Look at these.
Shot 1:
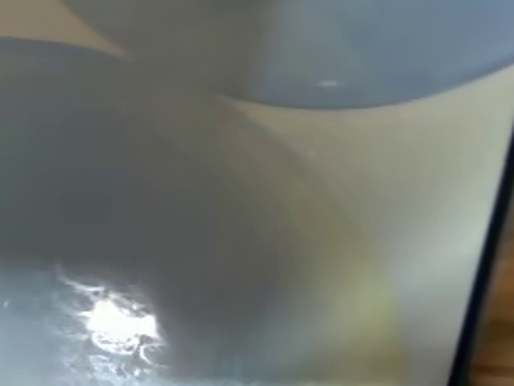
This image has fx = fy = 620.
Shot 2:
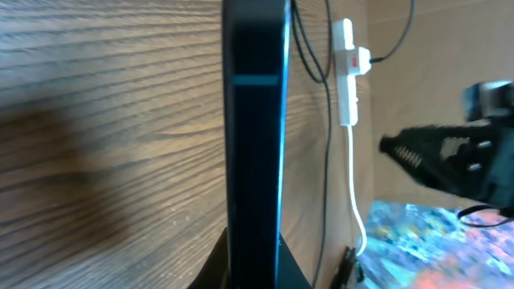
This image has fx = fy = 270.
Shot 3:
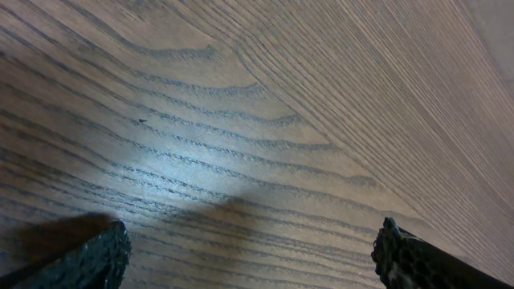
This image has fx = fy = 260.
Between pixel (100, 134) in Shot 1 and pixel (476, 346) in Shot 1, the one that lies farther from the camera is pixel (476, 346) in Shot 1.
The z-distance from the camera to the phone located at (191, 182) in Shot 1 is 7.1 centimetres.
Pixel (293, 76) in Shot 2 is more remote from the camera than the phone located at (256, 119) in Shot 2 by 30.9 centimetres.
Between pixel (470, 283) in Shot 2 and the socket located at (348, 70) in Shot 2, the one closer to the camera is the socket located at (348, 70) in Shot 2.
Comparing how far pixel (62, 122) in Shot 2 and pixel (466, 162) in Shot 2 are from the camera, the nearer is pixel (62, 122) in Shot 2.
